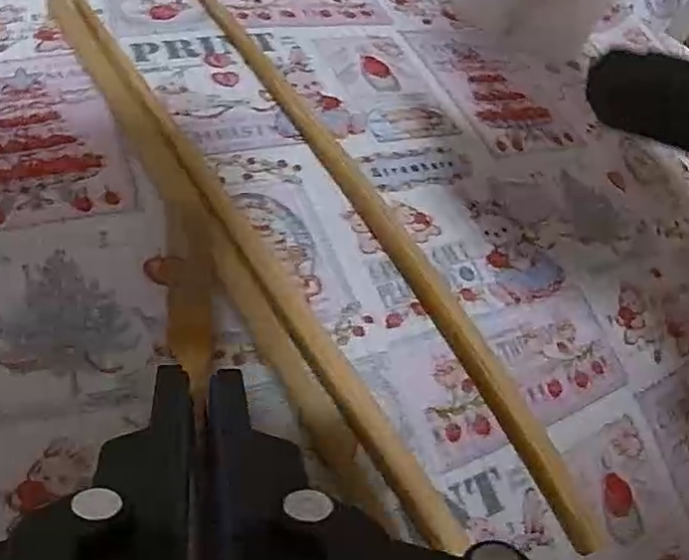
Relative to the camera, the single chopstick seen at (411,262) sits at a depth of 17.1 centimetres.
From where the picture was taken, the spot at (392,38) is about 23.6 centimetres away.
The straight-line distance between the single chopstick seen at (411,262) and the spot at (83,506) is 11.8 centimetres.
